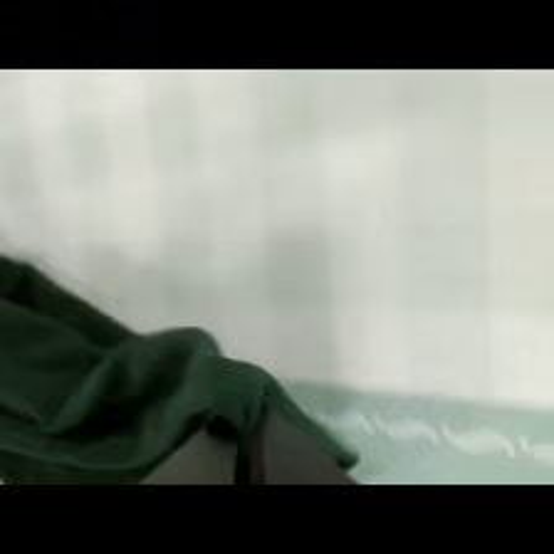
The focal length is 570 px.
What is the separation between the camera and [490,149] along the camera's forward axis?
23.7cm

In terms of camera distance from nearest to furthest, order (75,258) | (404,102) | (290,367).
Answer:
(404,102)
(290,367)
(75,258)

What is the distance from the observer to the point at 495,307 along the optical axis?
251 millimetres

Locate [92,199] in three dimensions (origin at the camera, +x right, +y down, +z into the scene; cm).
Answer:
(-10.1, -7.5, 38.9)

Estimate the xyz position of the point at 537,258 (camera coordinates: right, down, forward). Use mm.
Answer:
(124, -21, 236)

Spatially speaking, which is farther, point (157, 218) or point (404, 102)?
point (157, 218)

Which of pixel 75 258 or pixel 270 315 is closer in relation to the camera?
pixel 270 315

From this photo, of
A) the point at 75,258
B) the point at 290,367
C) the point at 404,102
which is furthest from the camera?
the point at 75,258

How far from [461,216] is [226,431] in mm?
152

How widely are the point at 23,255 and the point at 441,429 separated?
33.7 cm

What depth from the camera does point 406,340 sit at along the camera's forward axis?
27.8cm

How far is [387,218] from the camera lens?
270 mm

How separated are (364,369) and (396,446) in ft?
0.141

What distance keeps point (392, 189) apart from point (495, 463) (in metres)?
0.138

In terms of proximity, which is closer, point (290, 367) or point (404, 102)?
point (404, 102)

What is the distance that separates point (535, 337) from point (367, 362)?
0.080m

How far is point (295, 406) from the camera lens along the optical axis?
1.064ft

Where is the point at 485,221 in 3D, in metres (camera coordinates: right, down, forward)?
(0.106, -0.037, 0.244)

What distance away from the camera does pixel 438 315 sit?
0.266m

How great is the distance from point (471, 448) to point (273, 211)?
0.509 feet

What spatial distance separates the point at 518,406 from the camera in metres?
0.255

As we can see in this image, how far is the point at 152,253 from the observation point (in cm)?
36.7

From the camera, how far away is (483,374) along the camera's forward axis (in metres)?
0.261
